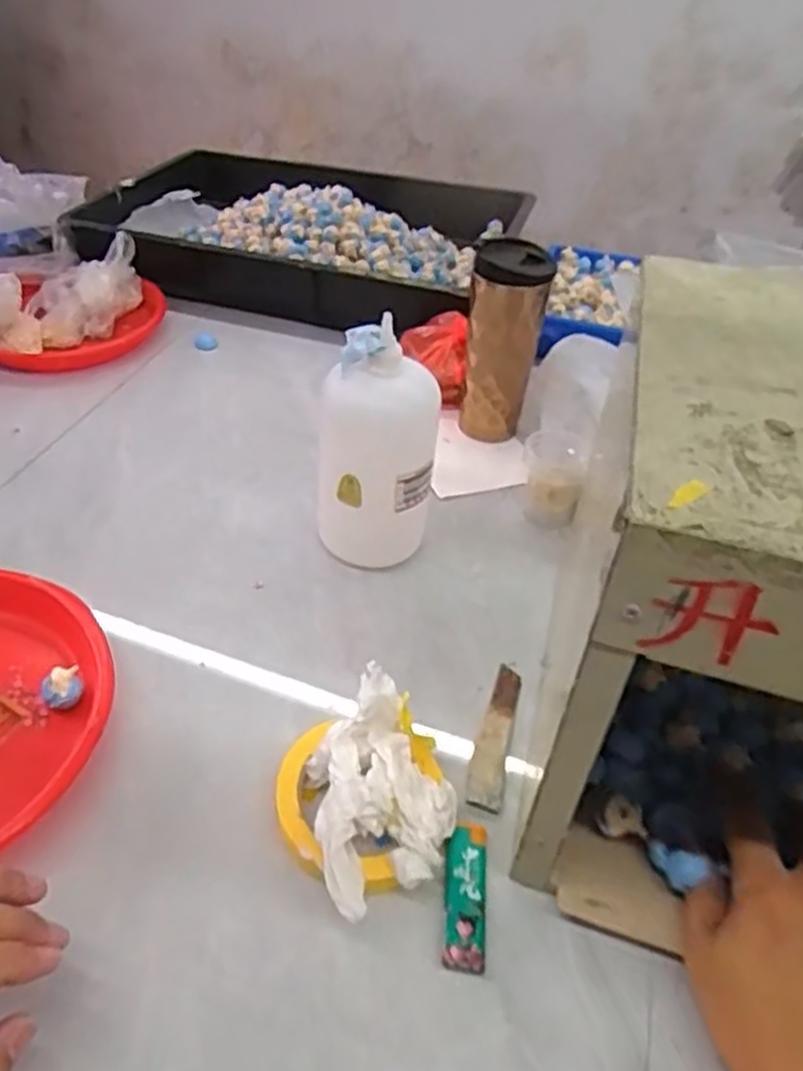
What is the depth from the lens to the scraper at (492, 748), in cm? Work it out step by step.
Opposite edges: (504, 664), (482, 811)
Real size across the view ≈ 10.3 cm
Size in the image = √((504 - 482)² + (811 - 664)²) = 149 px
Focal length ≈ 790 px
Distance = focal length · real size / size in the image = 790 · 10.3 / 149 = 54.6 cm
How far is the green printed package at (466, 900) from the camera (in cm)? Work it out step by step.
Opposite edges: (465, 825), (463, 973)
Real size across the view ≈ 8.5 cm
Size in the image = √((465 - 463)² + (973 - 825)²) = 148 px
Distance = focal length · real size / size in the image = 790 · 8.5 / 148 = 45.4 cm
